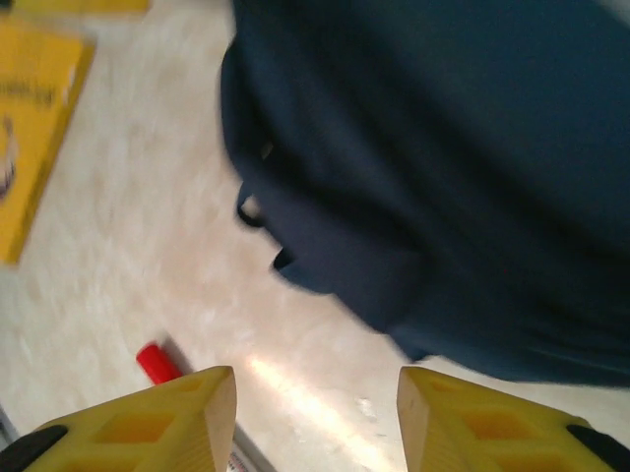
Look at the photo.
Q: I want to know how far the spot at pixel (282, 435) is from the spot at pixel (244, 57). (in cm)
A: Estimated: 19.4 cm.
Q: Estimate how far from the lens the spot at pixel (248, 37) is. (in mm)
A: About 179 mm.
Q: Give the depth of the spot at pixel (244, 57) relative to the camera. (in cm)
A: Depth: 18.3 cm.
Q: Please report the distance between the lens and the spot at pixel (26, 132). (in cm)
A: It's 34.8 cm away.
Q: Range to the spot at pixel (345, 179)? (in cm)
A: The depth is 15.6 cm.
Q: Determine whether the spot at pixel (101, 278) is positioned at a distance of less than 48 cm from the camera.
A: yes
